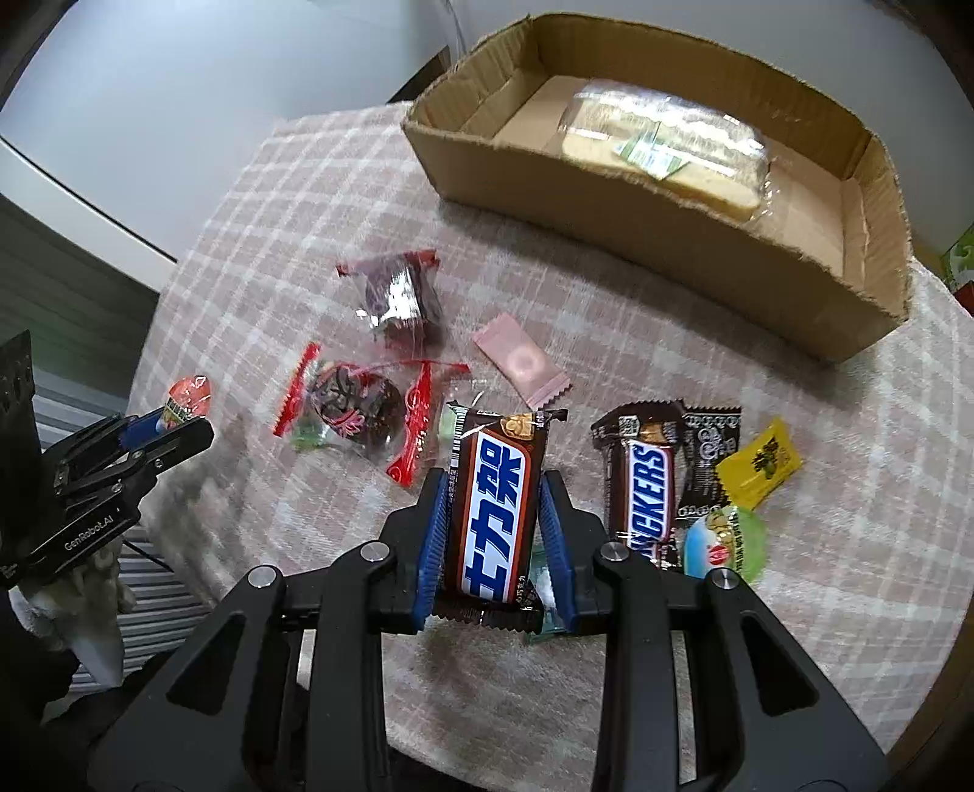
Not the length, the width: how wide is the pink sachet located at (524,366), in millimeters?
About 21 mm, judging by the image.
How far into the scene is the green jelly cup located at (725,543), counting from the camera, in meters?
Depth: 0.117 m.
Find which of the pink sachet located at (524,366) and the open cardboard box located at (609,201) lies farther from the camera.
My answer is the pink sachet.
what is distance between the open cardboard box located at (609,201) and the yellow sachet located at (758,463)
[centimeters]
About 12.6 cm.
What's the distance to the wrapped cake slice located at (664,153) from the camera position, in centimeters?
14.2 cm.
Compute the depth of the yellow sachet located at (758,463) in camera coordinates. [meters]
Roughly 0.126 m.
